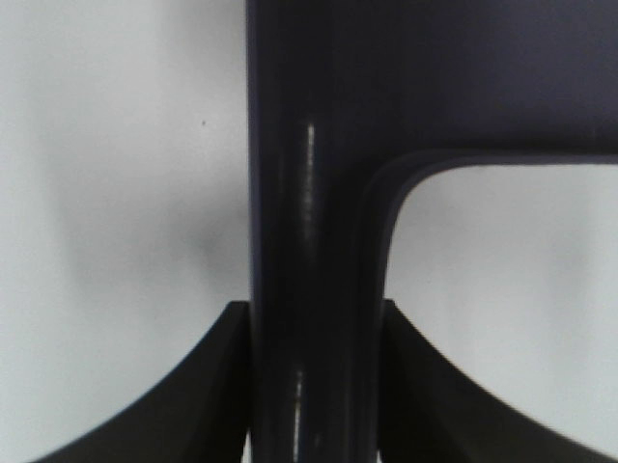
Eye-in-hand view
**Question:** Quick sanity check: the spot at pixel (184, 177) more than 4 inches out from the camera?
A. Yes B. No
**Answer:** A

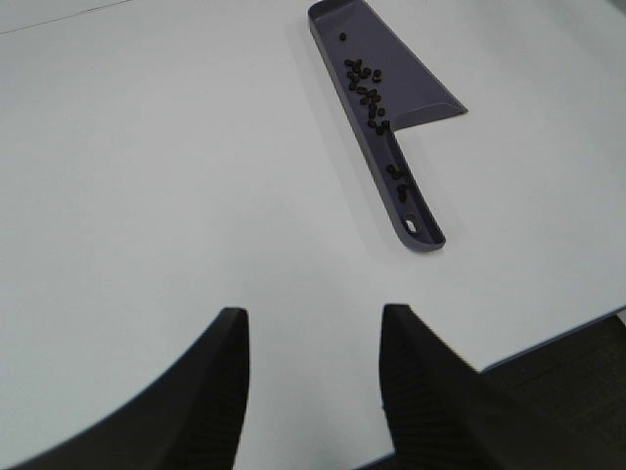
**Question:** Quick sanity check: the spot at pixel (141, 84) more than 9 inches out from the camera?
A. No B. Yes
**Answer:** B

